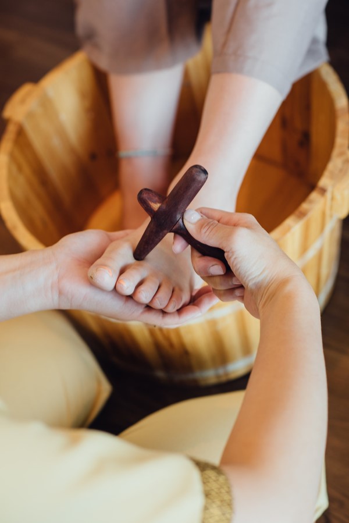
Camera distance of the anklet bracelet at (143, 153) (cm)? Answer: It's roughly 103 cm from the lens.
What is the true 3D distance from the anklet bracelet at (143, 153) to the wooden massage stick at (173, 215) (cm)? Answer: About 38 cm.
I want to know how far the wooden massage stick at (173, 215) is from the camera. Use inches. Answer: That's 26 in.
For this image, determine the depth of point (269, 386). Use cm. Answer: 61 cm from the camera.
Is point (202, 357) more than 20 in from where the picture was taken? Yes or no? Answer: yes
